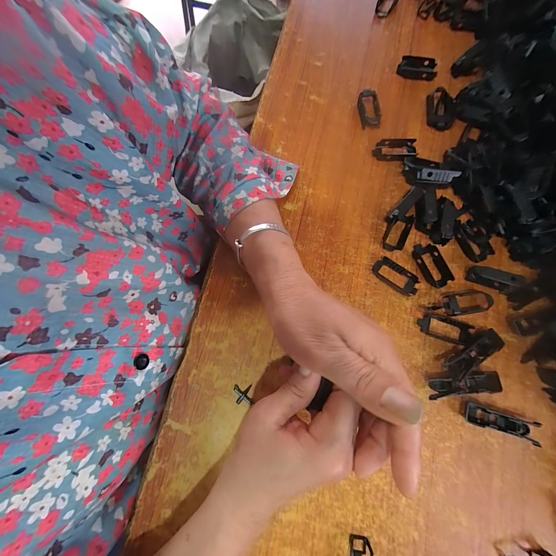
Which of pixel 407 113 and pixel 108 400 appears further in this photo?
pixel 407 113

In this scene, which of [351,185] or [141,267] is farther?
[351,185]

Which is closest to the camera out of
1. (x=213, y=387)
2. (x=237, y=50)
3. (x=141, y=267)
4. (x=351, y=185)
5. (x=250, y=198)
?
(x=141, y=267)

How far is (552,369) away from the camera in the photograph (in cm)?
24.9

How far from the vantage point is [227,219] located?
0.222 meters

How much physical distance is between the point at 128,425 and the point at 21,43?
23.5 cm

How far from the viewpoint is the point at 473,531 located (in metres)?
0.222

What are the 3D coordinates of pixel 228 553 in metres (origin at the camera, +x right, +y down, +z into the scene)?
(-0.033, 0.184, 0.166)

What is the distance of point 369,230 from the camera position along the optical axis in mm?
288

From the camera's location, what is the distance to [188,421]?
9.67 inches

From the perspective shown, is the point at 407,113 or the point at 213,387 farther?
the point at 407,113

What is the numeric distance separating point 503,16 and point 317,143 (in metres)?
0.291

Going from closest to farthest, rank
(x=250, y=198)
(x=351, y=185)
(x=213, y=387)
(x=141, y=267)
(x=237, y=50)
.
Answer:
1. (x=141, y=267)
2. (x=250, y=198)
3. (x=213, y=387)
4. (x=351, y=185)
5. (x=237, y=50)

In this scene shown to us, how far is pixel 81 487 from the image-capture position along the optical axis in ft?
0.546

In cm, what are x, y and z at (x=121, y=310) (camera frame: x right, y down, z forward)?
(-11.9, 2.5, 18.9)

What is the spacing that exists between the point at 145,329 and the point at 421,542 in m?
0.305

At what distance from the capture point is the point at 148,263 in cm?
19.5

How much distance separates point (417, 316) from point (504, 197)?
165 millimetres

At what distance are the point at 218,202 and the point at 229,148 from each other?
5.3 centimetres

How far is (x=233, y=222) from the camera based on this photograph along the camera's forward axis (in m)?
0.219

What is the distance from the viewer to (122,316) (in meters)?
0.190

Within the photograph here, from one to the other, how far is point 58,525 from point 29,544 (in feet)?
0.050

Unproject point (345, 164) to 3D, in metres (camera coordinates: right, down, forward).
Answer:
(0.083, -0.141, 0.309)
